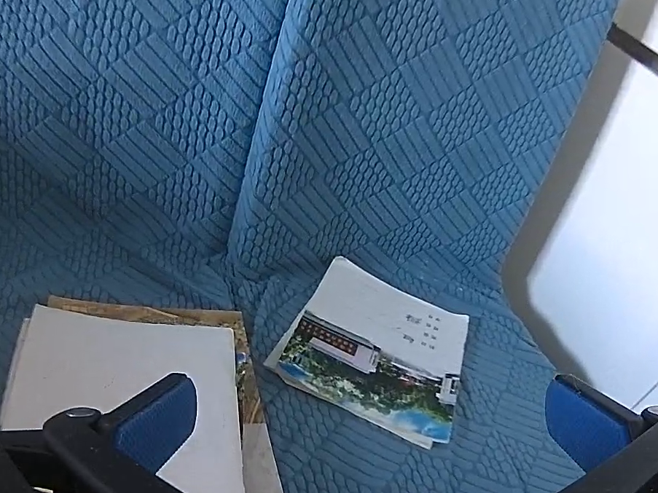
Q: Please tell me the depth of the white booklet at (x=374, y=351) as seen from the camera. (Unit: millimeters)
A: I'd estimate 543 mm.
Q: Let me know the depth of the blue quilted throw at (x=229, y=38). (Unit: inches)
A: The camera is 17.7 in from the blue quilted throw at (x=229, y=38).
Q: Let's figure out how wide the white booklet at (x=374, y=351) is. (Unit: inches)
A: 7.0 in wide.
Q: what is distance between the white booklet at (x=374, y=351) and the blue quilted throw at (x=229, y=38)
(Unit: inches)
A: Looks like 13.1 in.
